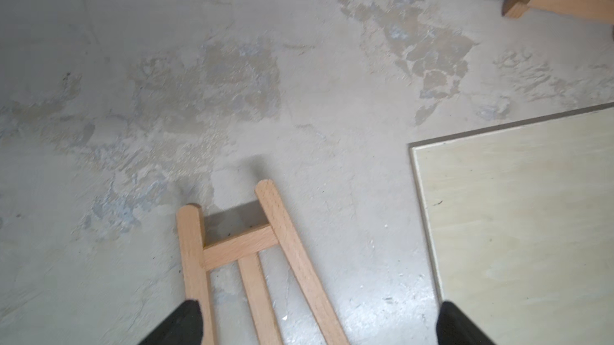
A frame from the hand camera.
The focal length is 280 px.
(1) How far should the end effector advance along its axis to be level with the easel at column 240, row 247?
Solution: 12.2 centimetres
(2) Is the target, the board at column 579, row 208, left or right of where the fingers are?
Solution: Right
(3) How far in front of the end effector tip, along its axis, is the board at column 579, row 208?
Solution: 19.7 centimetres
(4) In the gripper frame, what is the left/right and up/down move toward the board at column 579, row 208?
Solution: Right 29.6 centimetres and down 10.3 centimetres
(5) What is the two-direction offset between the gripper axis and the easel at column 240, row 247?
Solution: Left 7.2 centimetres and down 8.7 centimetres
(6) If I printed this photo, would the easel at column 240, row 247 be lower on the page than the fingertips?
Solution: No
